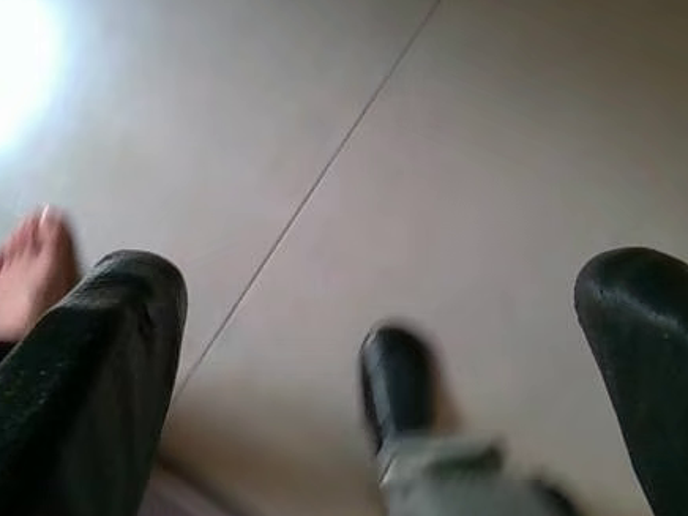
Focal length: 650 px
What's the depth to the spot at pixel (398,390)? The depth is 21.9 inches.
is the spot at pixel (158,147) more distant from the lens than the spot at pixel (136,283) Yes
How far is the spot at pixel (33,11) from me, looking through this camera? Its depth is about 26.0 inches.
i need the depth for the spot at pixel (59,153) The spot at pixel (59,153) sits about 24.9 inches away.
Say the depth of the spot at pixel (286,253). The camera is 24.1 inches from the spot at pixel (286,253).
What distance separates the spot at pixel (109,149) from the camera? About 24.6 inches.
Calculate the distance from the spot at pixel (286,253) to the spot at pixel (158,147). They're about 6.4 inches apart.
